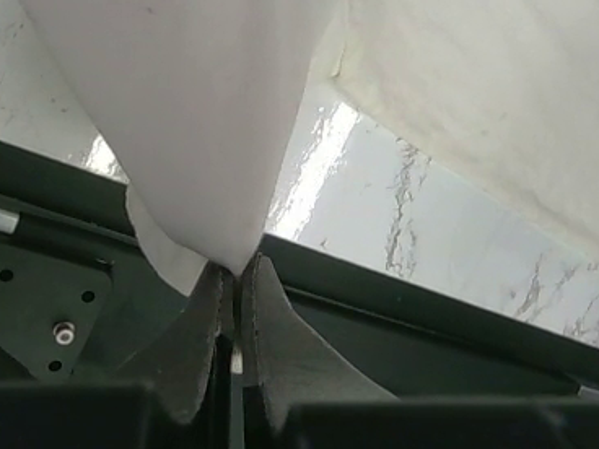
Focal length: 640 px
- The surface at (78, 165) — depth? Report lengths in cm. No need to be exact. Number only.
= 28
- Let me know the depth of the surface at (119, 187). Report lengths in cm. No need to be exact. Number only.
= 30
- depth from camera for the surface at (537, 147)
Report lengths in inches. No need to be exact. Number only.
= 17
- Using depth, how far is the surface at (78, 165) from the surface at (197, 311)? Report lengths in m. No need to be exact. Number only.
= 0.20
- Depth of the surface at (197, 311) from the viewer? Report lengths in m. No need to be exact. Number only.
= 0.11
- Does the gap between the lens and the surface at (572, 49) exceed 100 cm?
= No.
